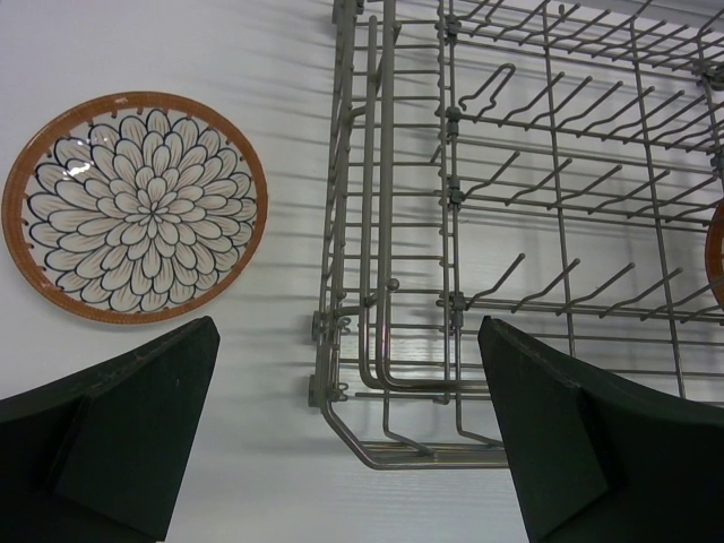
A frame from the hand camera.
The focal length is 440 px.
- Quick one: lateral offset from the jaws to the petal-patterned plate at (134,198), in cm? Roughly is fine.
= left 20
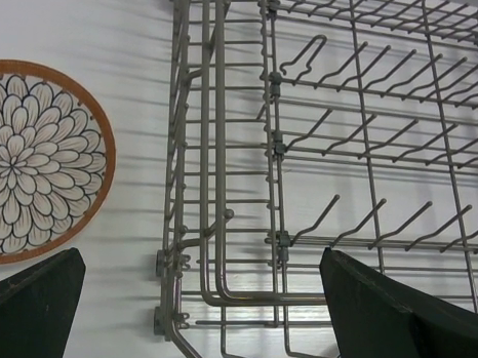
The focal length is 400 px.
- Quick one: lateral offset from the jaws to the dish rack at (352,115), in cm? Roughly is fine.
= right 17
